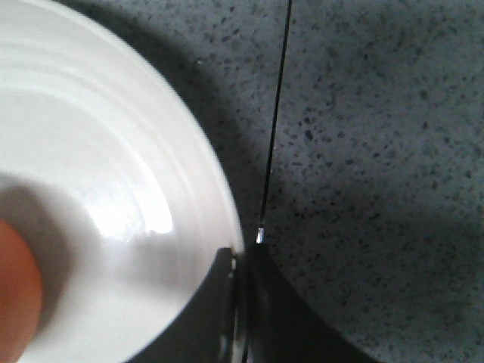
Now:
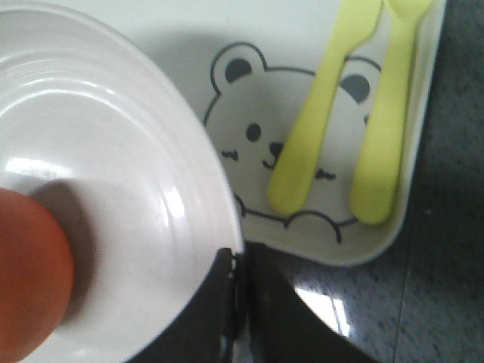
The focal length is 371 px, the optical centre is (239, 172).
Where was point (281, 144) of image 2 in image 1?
out of view
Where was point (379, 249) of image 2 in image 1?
out of view
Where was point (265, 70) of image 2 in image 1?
out of view
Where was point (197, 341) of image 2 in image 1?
on the gripper
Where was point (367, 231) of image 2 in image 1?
out of view
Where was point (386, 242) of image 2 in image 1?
out of view
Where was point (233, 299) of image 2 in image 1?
on the gripper
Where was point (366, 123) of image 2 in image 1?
out of view
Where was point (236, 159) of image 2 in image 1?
out of view
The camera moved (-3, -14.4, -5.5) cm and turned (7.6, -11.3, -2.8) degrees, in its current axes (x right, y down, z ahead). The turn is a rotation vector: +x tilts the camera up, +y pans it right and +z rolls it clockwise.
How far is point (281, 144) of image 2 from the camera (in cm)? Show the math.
Match in image 1: out of view, so can't triangulate
Depth by eye ≈ 21.7 cm
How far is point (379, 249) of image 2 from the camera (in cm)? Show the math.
Match in image 1: out of view, so can't triangulate
Depth by eye ≈ 19.0 cm
